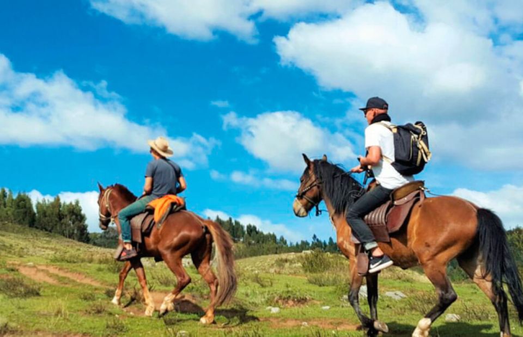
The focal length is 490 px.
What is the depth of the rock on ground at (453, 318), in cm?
1036.7
